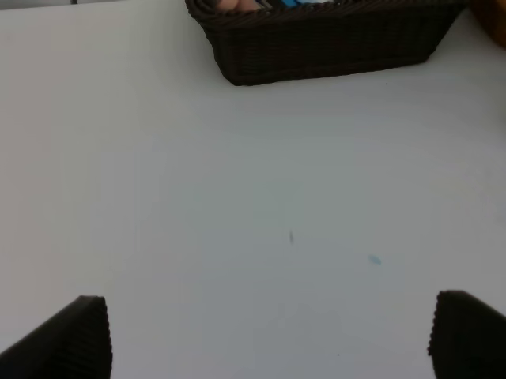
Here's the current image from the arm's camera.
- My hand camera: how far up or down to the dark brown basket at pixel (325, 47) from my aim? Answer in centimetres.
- 2.5 cm up
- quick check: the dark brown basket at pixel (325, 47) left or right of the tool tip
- right
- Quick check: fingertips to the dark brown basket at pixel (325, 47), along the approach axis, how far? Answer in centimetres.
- roughly 34.9 cm
